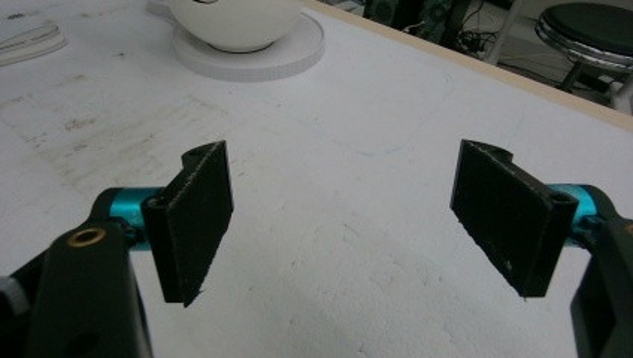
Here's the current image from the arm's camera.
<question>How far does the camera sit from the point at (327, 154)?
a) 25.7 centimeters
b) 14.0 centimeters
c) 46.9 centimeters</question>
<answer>a</answer>
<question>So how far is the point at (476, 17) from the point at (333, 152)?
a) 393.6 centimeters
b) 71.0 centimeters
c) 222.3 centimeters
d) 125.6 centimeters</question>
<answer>c</answer>
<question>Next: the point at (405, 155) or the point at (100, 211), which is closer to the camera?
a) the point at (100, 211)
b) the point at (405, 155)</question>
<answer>a</answer>
